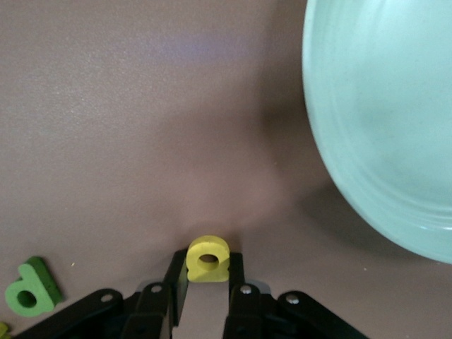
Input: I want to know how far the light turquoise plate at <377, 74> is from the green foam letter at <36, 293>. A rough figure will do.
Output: 21 centimeters
